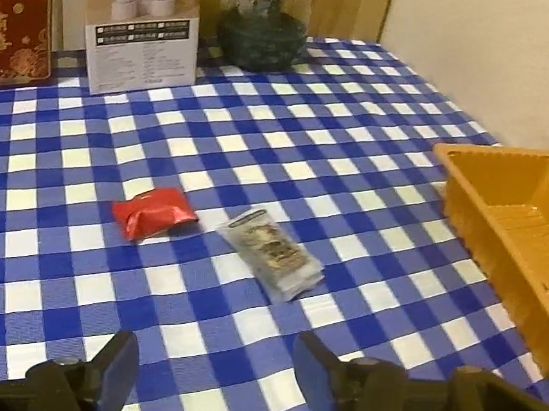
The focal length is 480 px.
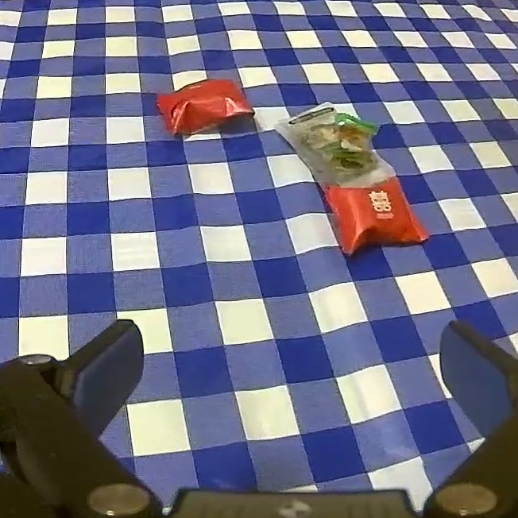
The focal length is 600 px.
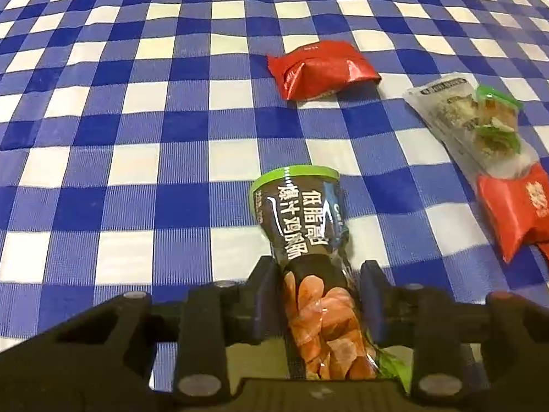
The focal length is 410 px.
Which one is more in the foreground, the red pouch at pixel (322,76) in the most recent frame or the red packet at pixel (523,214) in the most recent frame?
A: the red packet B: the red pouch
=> A
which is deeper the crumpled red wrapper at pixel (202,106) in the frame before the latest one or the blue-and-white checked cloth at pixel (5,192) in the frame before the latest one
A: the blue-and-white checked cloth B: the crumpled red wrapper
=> B
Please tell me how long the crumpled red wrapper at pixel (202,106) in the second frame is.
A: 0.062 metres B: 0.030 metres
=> A
